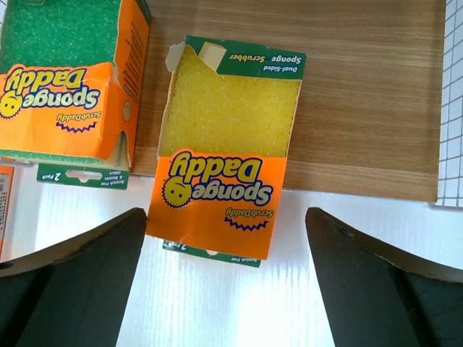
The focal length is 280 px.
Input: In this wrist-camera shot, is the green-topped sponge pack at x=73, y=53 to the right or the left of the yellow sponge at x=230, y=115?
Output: Left
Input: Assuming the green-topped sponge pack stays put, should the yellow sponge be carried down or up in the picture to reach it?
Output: Up
